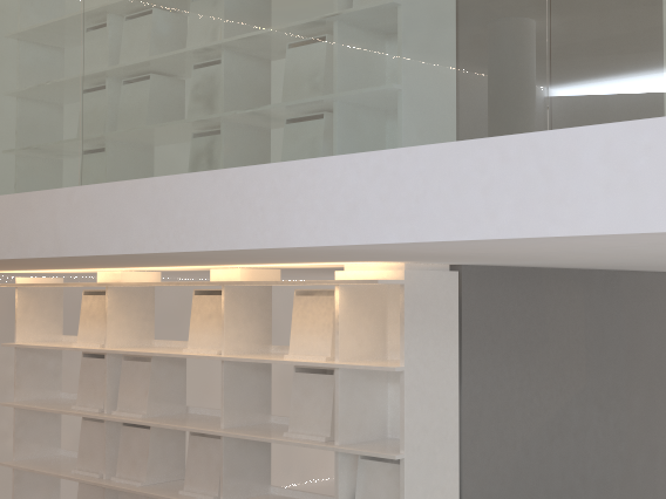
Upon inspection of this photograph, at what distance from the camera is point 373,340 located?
433 centimetres

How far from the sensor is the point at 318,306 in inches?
172

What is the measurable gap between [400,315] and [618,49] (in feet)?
6.42

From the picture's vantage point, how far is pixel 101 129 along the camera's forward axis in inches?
136

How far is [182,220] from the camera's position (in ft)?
9.72

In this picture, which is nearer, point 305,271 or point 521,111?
point 521,111

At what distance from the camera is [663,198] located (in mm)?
1960

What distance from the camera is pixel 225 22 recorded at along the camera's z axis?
3.03 meters

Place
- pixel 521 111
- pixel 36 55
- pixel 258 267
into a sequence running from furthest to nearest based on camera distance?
pixel 258 267, pixel 36 55, pixel 521 111

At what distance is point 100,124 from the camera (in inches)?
136

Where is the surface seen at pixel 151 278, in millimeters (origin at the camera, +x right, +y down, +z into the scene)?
(-933, 148, 5422)

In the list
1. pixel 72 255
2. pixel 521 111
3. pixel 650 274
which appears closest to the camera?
pixel 521 111

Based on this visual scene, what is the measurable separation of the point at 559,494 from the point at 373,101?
2.73 m

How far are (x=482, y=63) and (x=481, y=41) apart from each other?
5 cm

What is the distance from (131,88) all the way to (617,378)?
117 inches

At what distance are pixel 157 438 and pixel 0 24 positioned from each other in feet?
7.21

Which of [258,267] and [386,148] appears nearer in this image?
[386,148]

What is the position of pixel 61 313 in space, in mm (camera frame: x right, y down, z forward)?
(-1575, 371, 6130)

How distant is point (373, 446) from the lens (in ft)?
13.5

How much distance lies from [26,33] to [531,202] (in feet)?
7.62

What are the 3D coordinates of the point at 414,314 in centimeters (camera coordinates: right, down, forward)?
(31, 25, 399)

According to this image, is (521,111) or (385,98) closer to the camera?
(521,111)

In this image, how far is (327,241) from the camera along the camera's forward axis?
2568 millimetres
